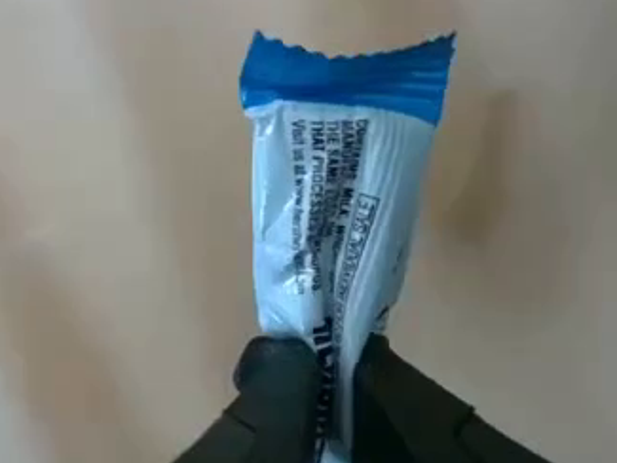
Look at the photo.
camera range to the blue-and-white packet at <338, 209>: 0.092 m
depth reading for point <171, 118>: 0.129 m
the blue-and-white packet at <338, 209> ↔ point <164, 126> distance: 0.054 m
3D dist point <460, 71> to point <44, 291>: 0.101 m
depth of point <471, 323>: 0.137 m
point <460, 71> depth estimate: 0.128 m
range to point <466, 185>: 0.132 m
